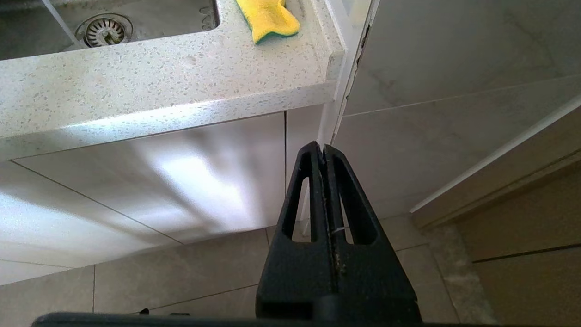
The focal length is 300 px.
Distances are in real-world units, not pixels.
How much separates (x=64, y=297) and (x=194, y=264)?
479 mm

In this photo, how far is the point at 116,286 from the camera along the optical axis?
3.665ft

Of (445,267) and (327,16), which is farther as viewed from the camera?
(445,267)

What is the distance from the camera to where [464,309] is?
41.17 inches

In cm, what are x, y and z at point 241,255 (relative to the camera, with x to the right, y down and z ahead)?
(-19.7, 36.5, 117.5)

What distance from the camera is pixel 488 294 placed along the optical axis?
1.039 metres

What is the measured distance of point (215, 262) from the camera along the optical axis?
1.163m

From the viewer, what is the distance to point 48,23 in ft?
2.064

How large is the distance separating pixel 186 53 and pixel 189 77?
0.117 ft

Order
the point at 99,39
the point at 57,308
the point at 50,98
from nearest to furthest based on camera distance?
the point at 50,98 → the point at 99,39 → the point at 57,308

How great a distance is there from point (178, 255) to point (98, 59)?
1.004 meters

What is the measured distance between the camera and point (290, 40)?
345mm

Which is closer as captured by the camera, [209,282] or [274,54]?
[274,54]

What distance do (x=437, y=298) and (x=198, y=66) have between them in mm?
1143

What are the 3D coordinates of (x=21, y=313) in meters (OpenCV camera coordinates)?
(-0.975, 0.542, 1.073)

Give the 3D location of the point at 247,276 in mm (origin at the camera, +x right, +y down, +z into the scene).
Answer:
(-168, 436, 1141)

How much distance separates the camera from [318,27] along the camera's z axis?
0.314 metres

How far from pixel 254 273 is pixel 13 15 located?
1.003 meters

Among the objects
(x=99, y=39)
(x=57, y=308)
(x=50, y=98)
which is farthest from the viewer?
(x=57, y=308)

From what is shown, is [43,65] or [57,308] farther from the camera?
[57,308]

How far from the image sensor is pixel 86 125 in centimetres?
29.6

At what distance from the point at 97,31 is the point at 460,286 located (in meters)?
1.342

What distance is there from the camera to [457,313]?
103.8 centimetres
